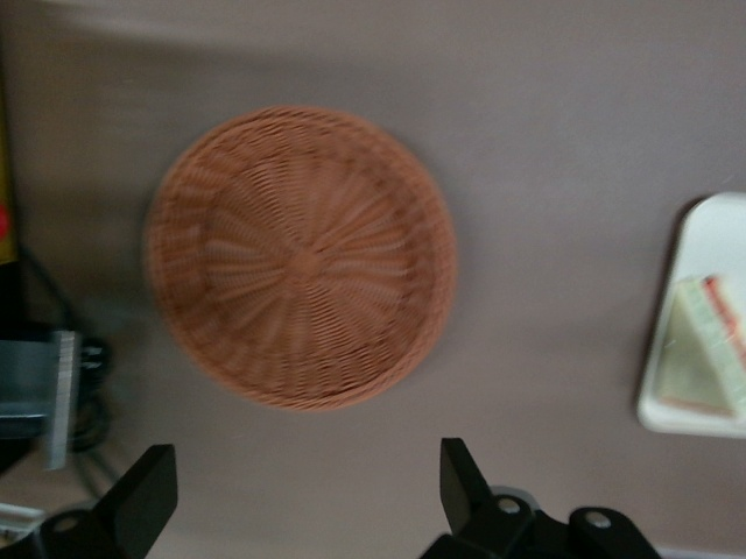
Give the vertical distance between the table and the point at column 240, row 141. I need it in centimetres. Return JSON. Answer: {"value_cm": 3.9}
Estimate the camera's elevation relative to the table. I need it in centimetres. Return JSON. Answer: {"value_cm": 46.9}
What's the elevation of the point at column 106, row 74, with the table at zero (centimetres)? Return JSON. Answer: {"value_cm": 0.0}
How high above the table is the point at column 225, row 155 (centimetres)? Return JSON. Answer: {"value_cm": 3.3}
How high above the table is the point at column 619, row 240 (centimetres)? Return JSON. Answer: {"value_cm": 0.0}
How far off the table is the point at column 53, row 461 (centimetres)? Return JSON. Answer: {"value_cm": 7.5}
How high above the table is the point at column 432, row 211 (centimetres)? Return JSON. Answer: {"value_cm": 4.9}
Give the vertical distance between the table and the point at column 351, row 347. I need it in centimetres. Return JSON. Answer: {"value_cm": 1.6}
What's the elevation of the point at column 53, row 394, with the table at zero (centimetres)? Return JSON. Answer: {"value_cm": 6.7}
